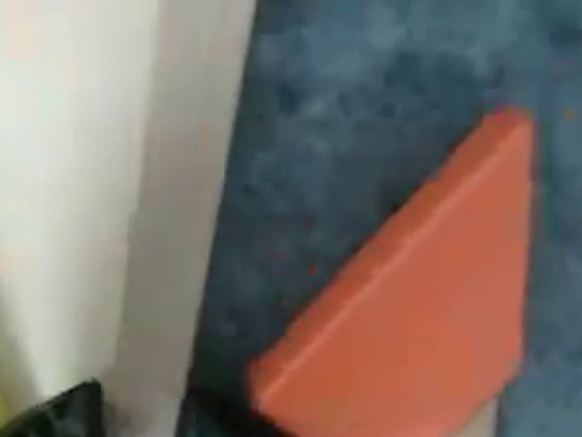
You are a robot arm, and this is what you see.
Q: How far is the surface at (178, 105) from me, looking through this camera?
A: roughly 10.9 centimetres
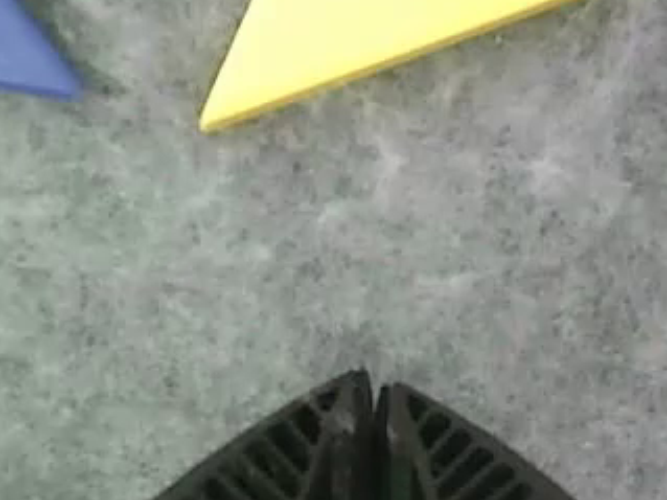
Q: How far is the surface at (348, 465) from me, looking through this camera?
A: roughly 11.2 centimetres
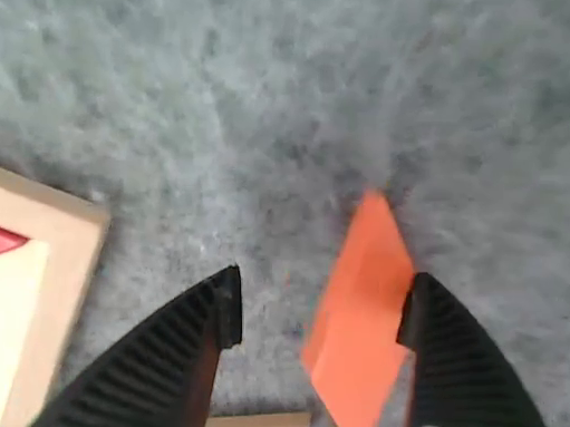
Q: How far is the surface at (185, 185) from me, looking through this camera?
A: roughly 12.2 centimetres
